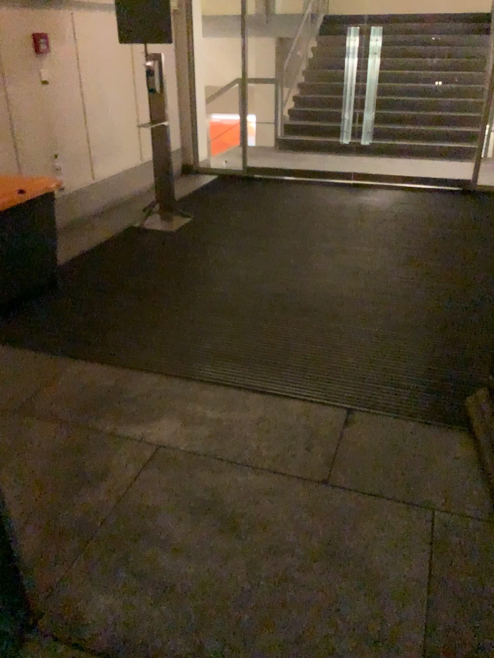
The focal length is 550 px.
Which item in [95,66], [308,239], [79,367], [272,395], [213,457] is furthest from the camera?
[95,66]

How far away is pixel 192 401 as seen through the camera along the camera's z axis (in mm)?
2461

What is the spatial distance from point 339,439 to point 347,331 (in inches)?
37.4

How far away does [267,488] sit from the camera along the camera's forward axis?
1.97m

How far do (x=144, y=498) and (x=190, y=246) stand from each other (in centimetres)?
266

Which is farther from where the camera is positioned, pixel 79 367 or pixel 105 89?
pixel 105 89

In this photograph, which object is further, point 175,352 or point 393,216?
point 393,216

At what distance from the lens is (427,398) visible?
246 cm

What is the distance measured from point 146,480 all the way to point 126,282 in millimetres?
1945

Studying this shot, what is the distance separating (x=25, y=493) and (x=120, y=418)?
50 centimetres

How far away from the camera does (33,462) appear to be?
2100mm

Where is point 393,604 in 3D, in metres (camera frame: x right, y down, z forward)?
(0.42, 0.80, 1.57)

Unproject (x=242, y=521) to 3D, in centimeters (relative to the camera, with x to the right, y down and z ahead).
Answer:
(-1, 67, 183)

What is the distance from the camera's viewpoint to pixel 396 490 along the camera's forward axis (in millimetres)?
1952

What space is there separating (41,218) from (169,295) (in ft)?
2.90

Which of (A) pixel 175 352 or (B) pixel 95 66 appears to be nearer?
(A) pixel 175 352

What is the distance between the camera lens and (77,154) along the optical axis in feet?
15.6

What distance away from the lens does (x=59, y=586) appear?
1.62 metres

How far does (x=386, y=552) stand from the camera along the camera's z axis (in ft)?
5.64

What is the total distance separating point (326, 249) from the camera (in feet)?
13.9

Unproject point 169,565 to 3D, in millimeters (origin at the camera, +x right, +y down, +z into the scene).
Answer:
(-232, 744, 1683)

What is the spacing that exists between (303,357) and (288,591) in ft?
4.43

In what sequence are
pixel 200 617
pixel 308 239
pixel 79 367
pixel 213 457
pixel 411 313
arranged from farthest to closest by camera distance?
pixel 308 239, pixel 411 313, pixel 79 367, pixel 213 457, pixel 200 617
